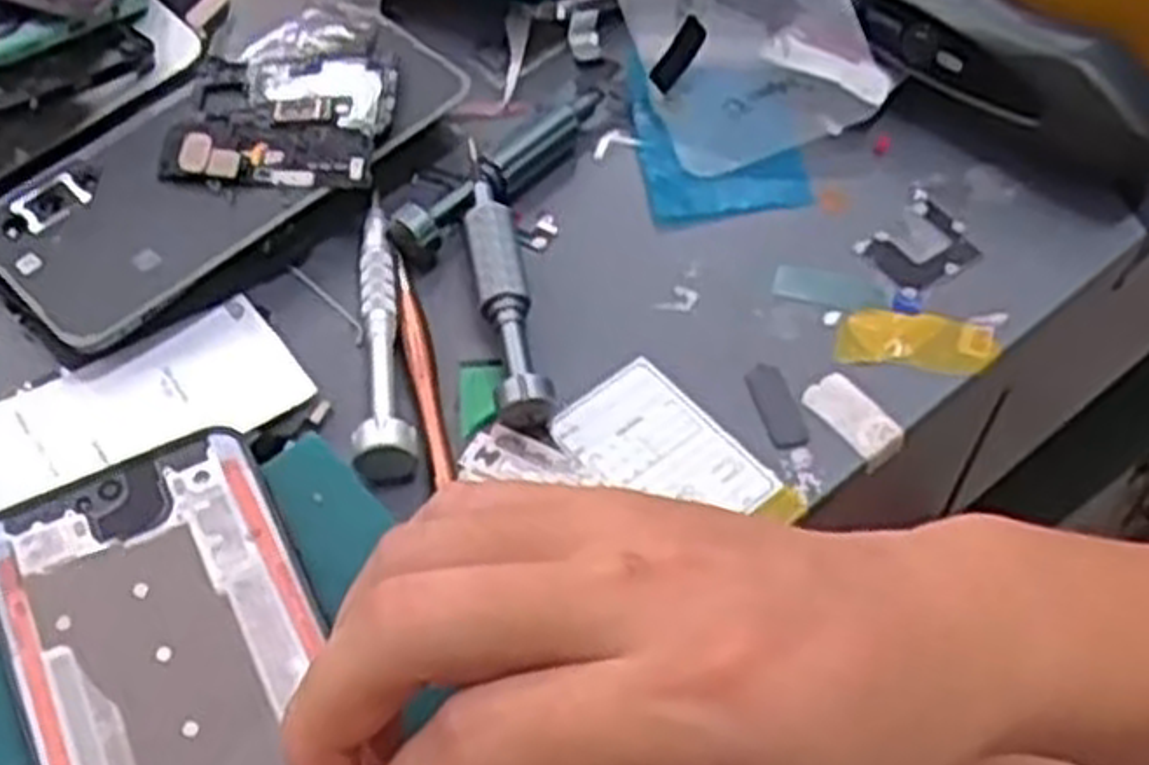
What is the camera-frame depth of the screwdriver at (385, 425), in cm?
38.5
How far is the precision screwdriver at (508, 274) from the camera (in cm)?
38.6
